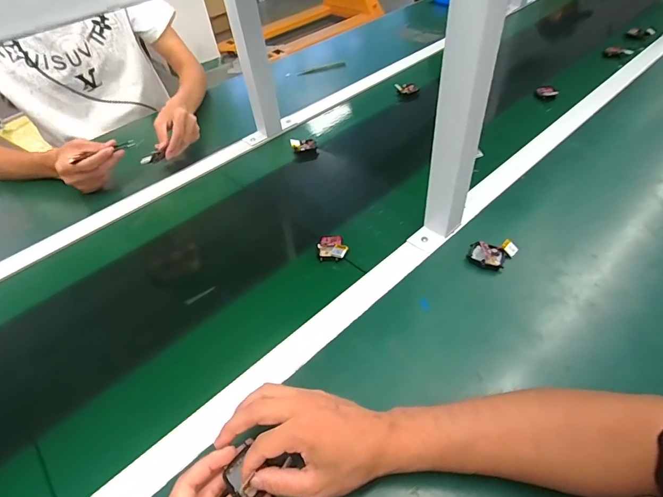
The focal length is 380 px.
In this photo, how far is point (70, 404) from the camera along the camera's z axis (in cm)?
112.9

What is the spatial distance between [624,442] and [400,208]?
15.84 inches

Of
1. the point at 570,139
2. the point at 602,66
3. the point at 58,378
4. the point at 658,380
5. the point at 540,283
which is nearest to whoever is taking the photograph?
the point at 658,380

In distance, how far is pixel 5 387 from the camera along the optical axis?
1.027 meters

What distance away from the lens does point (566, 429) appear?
30.7 centimetres

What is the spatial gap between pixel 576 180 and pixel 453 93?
0.324 metres

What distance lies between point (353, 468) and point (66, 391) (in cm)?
115.3

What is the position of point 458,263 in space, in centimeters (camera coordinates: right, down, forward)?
(17.1, 2.0, 51.5)

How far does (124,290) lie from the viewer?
1.068 meters

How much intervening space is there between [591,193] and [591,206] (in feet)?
0.101

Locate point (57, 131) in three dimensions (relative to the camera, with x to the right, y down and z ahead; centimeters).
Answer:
(-61.2, -26.2, 85.4)

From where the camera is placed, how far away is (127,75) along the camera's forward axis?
87.2cm

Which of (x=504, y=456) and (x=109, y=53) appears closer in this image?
(x=504, y=456)

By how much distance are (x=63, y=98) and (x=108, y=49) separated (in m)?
0.145

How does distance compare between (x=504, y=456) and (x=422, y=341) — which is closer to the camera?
(x=504, y=456)

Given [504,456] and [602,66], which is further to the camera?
[602,66]

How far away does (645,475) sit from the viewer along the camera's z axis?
0.960 feet

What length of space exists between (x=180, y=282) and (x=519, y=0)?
1274 mm

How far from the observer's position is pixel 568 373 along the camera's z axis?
0.413 meters

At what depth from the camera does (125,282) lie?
1074mm

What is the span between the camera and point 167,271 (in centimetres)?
108.9

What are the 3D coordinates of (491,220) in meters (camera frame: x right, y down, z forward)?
(0.231, -0.040, 0.552)

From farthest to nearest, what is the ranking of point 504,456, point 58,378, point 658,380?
point 58,378 → point 658,380 → point 504,456
